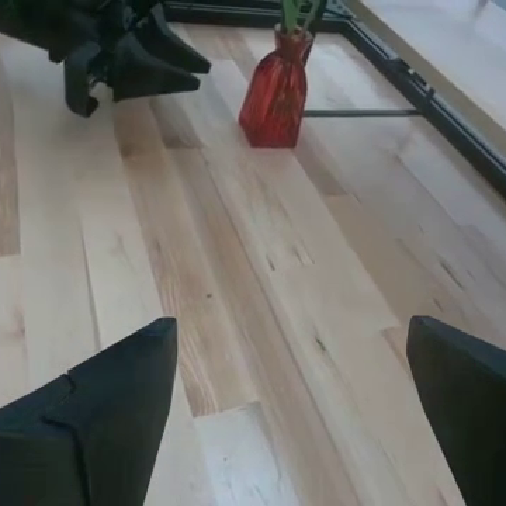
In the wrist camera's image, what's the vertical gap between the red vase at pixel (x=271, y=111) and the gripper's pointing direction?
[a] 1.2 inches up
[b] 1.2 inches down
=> a
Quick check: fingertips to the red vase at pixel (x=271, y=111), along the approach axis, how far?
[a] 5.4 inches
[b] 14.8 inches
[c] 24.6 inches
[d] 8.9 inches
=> b
